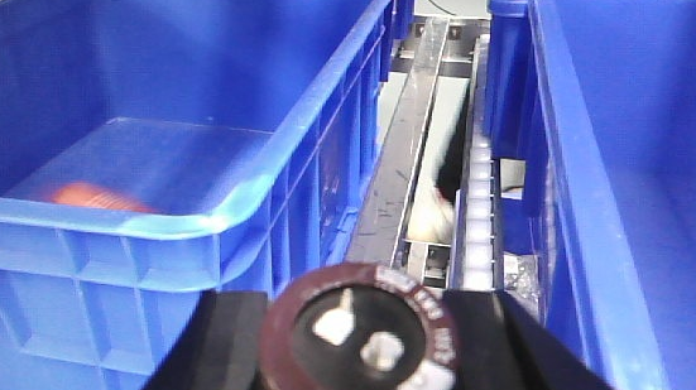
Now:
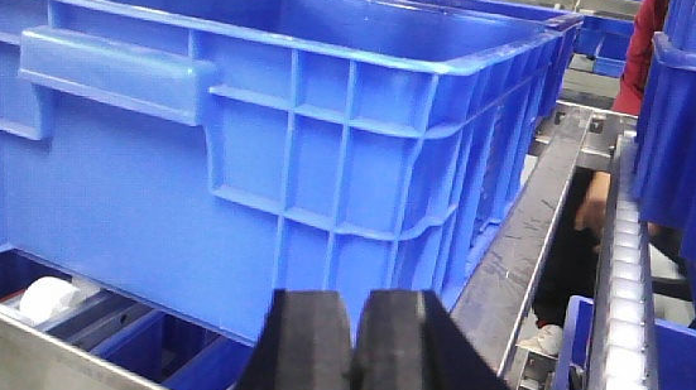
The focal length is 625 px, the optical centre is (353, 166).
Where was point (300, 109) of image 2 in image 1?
[84, 274]
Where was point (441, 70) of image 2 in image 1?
[219, 228]
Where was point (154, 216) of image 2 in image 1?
out of view
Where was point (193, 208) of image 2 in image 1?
[7, 360]
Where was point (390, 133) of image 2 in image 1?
[184, 290]
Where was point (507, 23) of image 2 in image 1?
out of view
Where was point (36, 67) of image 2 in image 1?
out of view
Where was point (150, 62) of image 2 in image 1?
out of view
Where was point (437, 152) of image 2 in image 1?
[245, 271]
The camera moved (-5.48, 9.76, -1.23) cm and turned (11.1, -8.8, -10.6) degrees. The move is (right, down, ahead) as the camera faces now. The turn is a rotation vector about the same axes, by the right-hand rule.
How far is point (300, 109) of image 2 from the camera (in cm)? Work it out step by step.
In image 1: (84, 274)
Lens distortion: small
With the camera's turn undone = (84, 274) rotated by (-11.1, 8.8, 10.6) degrees = (156, 351)
Parallax in y = 351 - 109 = 242 px
Pixels from centre = 351 - 166 = 185 px
Depth = (focal length * move down - pixels from centre * move ahead) / parallax = (625 * 9.76 - 185 * (-1.23)) / 242 = (6100 - (-227.55)) / 242 = 6327.55 / 242 = 26.1 cm
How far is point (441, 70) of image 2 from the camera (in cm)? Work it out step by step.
In image 1: (219, 228)
Lens distortion: small
With the camera's turn undone = (219, 228) rotated by (-11.1, 8.8, 10.6) degrees = (293, 333)
Parallax in y = 333 - 70 = 263 px
Pixels from centre = 333 - 166 = 167 px
Depth = (focal length * move down - pixels from centre * move ahead) / parallax = (625 * 9.76 - 167 * (-1.23)) / 263 = (6100 - (-205.41)) / 263 = 6305.41 / 263 = 24.0 cm
